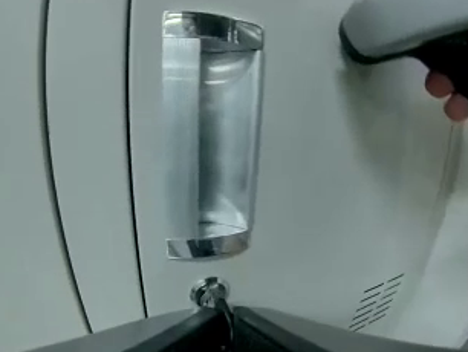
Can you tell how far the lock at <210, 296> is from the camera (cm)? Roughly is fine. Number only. 13
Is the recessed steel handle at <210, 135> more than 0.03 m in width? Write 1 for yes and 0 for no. 1
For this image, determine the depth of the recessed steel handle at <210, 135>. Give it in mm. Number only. 102
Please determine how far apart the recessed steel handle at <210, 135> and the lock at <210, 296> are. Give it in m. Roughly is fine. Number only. 0.09
